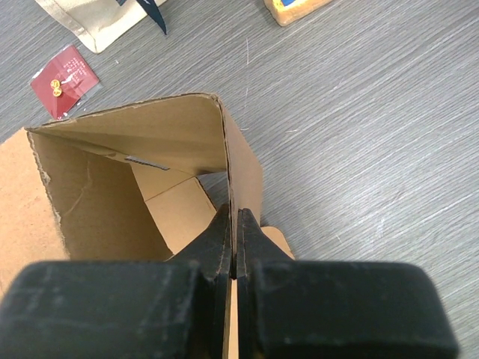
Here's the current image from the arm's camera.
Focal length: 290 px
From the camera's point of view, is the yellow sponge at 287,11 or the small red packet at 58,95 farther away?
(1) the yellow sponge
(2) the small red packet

(2) the small red packet

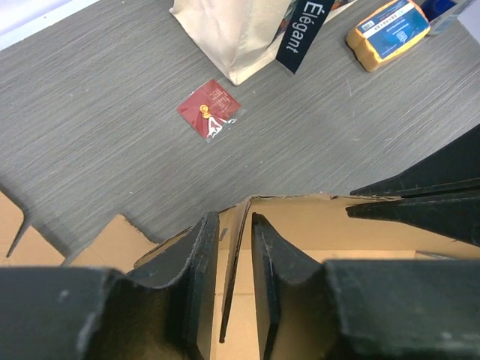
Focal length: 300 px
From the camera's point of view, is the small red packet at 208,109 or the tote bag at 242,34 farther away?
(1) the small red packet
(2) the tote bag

(1) the small red packet

